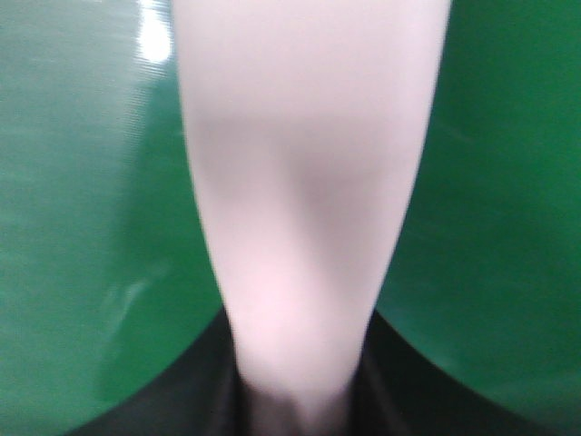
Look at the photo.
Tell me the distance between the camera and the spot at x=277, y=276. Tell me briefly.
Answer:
Somewhere near 3.2 inches.
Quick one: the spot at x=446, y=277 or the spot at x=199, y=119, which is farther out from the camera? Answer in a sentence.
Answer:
The spot at x=446, y=277 lies farther out.
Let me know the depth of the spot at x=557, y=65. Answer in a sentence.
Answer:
It's about 5.8 inches away.
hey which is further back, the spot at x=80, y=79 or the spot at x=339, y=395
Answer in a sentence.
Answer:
I'd go with the spot at x=80, y=79.
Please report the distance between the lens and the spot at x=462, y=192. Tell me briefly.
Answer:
6.6 inches or so.
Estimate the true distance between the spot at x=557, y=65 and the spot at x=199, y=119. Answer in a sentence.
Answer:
I'd say 4.8 inches.
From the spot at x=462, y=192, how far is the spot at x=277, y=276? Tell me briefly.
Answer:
4.3 inches or so.
